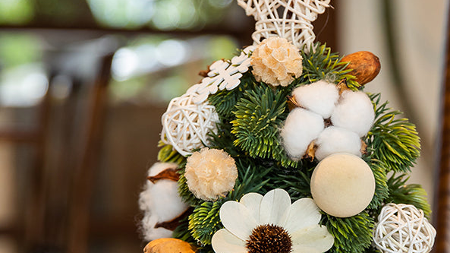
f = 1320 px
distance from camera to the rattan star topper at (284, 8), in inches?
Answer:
about 28.0 inches
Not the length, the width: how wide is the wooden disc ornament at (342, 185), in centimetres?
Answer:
about 3.1 centimetres
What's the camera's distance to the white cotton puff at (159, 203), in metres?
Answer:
about 0.694 metres
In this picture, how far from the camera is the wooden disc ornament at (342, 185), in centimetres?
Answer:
about 63.8 centimetres
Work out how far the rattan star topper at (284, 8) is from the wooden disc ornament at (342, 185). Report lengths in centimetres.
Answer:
about 12.5 centimetres
